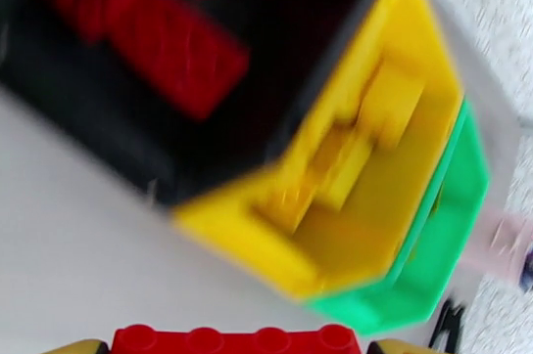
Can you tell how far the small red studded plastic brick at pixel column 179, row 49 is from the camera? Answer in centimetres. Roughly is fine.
Approx. 18 cm.
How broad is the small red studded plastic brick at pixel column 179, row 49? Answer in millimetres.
Approx. 39 mm.
